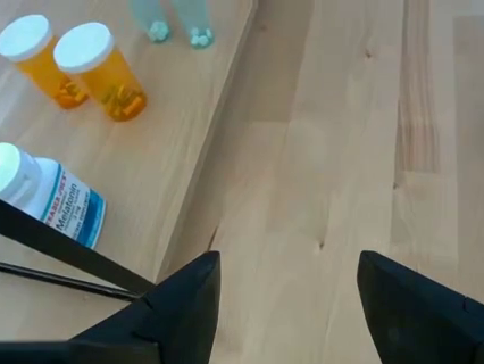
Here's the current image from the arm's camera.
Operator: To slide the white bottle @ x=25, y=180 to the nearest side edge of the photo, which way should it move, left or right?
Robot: Left
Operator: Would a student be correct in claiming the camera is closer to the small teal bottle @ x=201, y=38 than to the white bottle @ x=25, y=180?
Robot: No
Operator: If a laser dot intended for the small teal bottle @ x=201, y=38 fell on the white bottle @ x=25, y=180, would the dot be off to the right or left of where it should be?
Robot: Left
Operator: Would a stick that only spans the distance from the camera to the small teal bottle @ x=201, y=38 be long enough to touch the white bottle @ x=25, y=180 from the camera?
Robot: Yes
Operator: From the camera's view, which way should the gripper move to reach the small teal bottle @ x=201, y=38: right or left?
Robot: Left
